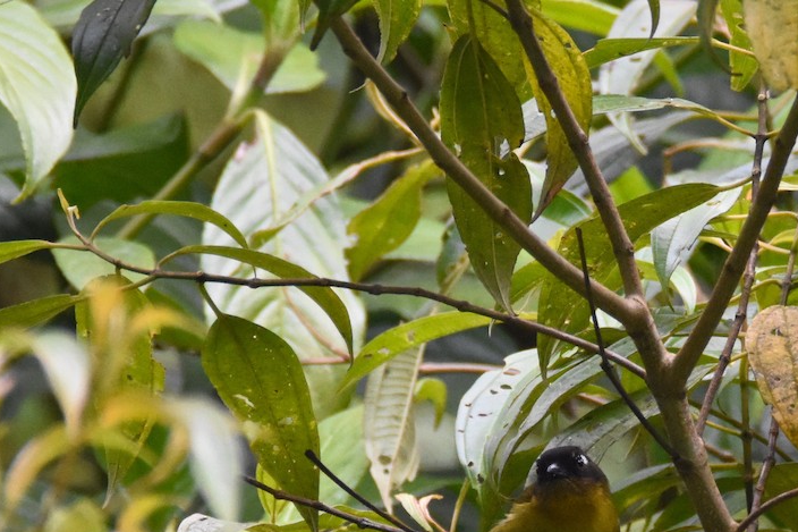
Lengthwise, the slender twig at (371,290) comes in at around 23.2 cm.
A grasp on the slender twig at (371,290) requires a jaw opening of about 0.3 cm.
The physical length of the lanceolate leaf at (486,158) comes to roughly 11.3 cm.
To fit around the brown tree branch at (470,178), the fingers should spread 0.7 cm.
